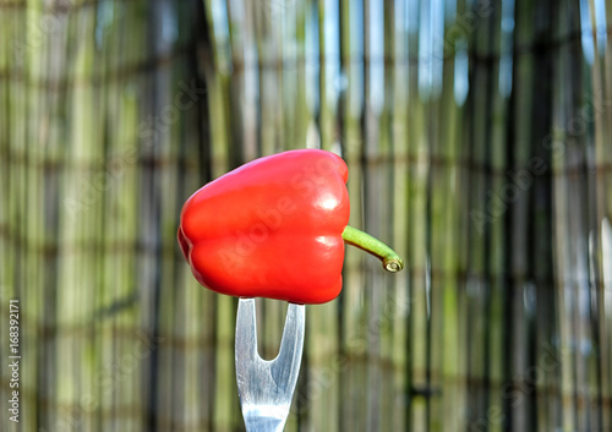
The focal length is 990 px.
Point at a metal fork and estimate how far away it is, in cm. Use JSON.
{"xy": [267, 373], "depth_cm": 45.9}
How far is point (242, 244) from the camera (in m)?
0.468
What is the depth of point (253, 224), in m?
0.469
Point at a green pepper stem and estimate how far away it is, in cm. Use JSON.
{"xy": [373, 249], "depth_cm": 47.6}
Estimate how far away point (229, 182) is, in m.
0.478
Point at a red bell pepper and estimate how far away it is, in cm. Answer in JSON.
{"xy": [276, 228], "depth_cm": 47.0}
